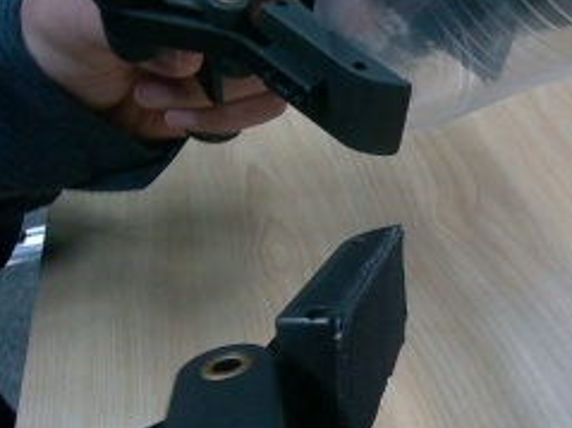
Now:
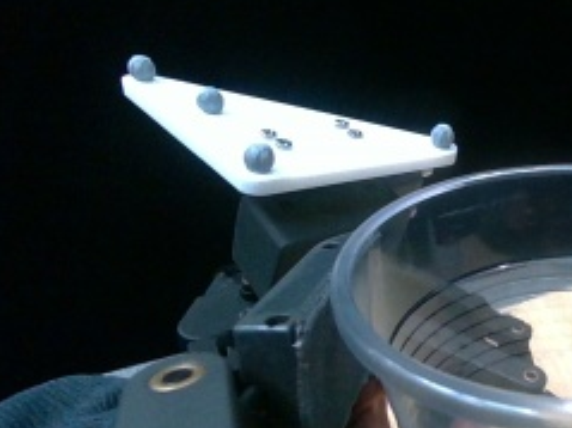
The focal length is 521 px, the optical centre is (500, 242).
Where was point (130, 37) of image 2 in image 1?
out of view
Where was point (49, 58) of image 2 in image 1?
out of view
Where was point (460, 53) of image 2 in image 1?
out of view
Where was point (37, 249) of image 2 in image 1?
out of view
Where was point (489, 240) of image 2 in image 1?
out of view
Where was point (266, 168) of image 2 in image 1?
out of view
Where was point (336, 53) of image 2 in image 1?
out of view
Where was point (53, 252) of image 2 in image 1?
out of view
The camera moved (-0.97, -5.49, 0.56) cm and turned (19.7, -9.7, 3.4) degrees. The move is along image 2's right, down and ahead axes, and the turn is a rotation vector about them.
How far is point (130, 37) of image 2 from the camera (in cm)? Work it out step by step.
In image 1: out of view, so can't triangulate
Depth ≈ 63.8 cm
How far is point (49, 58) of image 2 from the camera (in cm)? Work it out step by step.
In image 1: out of view, so can't triangulate
Depth ≈ 60.8 cm
